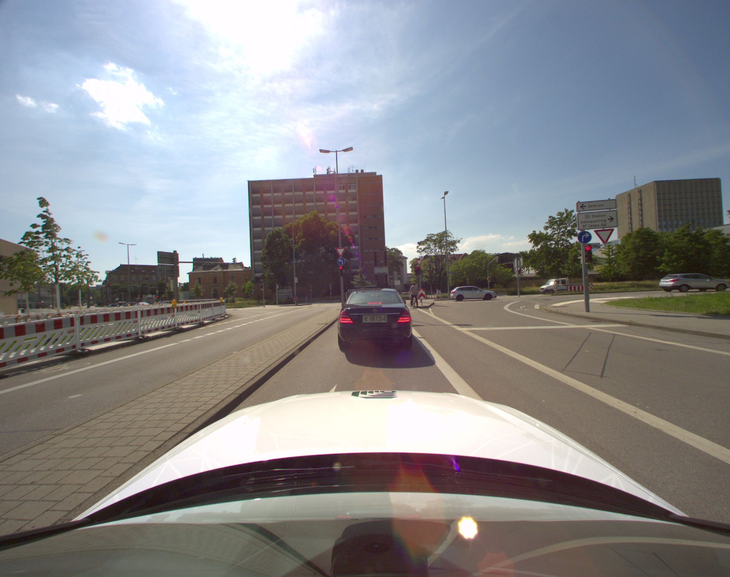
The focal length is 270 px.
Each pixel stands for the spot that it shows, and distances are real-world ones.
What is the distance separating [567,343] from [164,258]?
31.4 meters

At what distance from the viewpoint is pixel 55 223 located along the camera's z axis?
38.3 feet

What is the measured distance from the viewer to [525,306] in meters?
18.4

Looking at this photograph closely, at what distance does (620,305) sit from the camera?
45.8ft

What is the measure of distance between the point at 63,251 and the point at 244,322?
7.92 metres

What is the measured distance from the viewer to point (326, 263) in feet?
196

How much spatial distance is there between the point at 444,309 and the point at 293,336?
12.3 m

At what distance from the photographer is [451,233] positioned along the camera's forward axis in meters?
75.8

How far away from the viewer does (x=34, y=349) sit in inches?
366

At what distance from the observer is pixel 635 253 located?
52889 mm

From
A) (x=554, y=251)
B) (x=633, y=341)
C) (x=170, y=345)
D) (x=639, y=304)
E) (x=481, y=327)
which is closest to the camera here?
(x=633, y=341)

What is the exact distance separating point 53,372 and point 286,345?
4.83 m

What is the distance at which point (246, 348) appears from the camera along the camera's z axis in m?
6.63

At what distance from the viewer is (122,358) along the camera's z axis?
23.3ft

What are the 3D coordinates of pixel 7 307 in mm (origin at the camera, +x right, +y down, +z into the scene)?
(-33302, 1835, 25089)

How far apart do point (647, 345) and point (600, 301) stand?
45.1ft

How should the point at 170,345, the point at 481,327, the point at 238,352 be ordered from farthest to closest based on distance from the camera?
the point at 481,327, the point at 170,345, the point at 238,352

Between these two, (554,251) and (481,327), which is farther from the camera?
(554,251)

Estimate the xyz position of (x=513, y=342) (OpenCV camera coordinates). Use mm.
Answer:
(3809, 1456, 7235)

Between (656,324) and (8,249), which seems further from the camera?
(8,249)

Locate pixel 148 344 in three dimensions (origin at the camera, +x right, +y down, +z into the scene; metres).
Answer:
(-7.35, 1.90, 9.07)

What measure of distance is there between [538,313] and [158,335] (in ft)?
56.7

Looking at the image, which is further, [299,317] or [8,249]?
[8,249]
